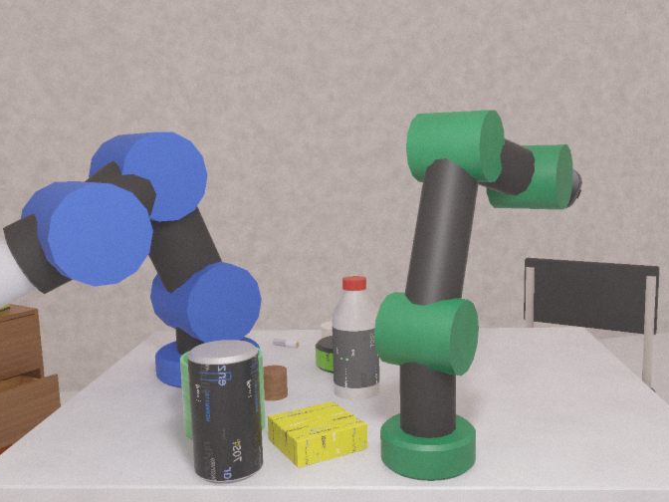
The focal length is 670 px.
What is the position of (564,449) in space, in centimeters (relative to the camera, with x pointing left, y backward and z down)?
(-23.4, -67.4, 20.2)

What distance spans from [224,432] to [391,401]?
0.863 ft

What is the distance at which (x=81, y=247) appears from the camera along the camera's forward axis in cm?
70.3

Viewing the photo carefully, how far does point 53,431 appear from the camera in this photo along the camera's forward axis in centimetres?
76.3

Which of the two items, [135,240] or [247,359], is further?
[135,240]

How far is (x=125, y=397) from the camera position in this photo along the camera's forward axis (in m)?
0.86

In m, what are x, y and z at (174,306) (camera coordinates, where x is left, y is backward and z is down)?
(0.210, -0.886, 0.073)

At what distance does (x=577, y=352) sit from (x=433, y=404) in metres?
0.45

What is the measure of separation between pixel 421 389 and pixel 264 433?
0.21 m

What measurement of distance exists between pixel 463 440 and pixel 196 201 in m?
0.44

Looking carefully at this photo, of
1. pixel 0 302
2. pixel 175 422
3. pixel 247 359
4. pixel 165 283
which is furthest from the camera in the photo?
pixel 165 283

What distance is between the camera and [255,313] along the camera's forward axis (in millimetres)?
919

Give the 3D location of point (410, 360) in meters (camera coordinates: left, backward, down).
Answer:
(-0.071, -0.624, 0.102)

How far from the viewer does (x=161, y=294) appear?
3.023ft

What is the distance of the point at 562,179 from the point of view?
0.71 metres

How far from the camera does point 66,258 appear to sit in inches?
27.37

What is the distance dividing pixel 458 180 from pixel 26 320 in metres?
1.59

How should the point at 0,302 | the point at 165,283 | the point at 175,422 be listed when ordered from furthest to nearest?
the point at 165,283, the point at 175,422, the point at 0,302

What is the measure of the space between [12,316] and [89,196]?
4.353 ft

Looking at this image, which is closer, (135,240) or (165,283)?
(135,240)

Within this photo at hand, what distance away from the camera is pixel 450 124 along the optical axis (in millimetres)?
646

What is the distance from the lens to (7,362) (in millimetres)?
1834
